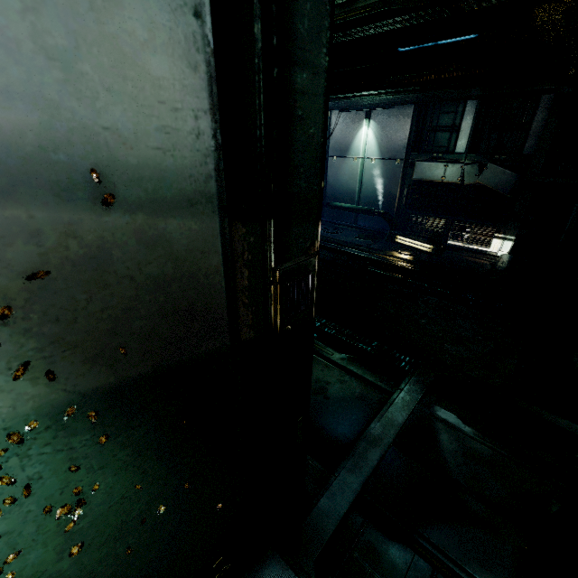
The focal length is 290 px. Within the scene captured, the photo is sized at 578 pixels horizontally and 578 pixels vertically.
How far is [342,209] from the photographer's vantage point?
40.3 ft

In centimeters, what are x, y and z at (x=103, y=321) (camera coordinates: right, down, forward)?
(-45, 8, 70)

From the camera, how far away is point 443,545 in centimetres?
244

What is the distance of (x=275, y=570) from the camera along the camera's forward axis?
180 cm

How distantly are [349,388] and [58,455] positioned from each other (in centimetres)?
385

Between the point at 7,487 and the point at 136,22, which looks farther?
the point at 7,487

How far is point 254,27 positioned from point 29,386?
1017mm

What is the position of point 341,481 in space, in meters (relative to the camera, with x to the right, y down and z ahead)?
(0.53, 1.94, 2.90)

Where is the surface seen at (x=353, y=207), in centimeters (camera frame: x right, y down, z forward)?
(266, -337, 1191)

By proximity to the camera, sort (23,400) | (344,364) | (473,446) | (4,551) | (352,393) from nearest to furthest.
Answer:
(23,400), (4,551), (473,446), (352,393), (344,364)

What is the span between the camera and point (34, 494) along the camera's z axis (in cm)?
71

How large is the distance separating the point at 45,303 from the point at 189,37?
2.17ft

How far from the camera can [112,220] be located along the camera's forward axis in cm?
65

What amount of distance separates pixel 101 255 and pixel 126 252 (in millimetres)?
53

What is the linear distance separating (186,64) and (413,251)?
388 inches

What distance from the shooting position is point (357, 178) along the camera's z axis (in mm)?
11953

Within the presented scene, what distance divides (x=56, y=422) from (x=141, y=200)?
1.86 feet

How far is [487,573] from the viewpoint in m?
2.28

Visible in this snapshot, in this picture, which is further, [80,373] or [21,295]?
[80,373]

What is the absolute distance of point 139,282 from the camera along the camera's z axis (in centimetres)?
74

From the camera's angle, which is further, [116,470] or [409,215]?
[409,215]

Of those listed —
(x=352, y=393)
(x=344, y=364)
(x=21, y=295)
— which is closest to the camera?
(x=21, y=295)

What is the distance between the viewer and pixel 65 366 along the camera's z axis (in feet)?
2.20
